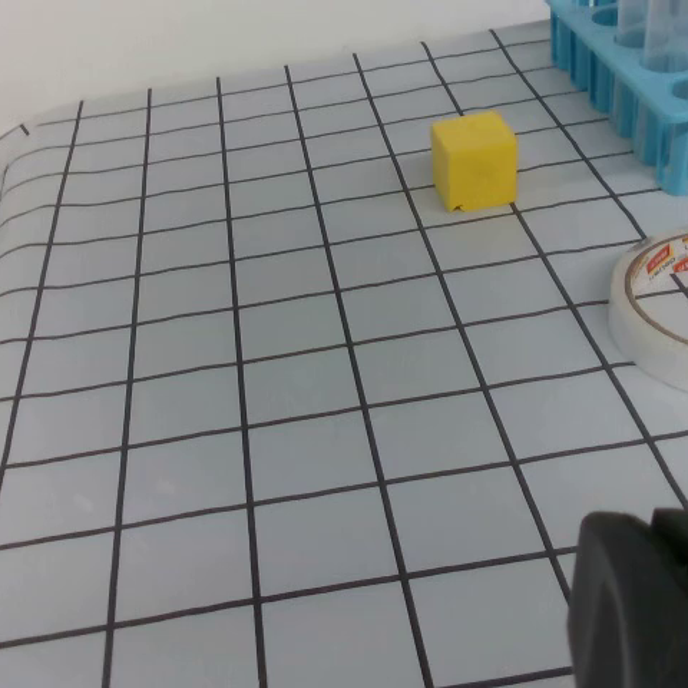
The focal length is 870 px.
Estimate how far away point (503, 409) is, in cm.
35.2
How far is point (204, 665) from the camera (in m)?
0.28
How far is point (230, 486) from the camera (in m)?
0.34
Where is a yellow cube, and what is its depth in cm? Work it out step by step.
Pixel: (473, 146)
Edges: (467, 114), (482, 206)
Size in pixels = sqrt((482 - 467)**2 + (206 - 114)**2) = 93 px
Actual size ~ 5.0 cm
Depth = focal length * actual size / size in pixels = 870 * 5.0 / 93 = 46.8 cm
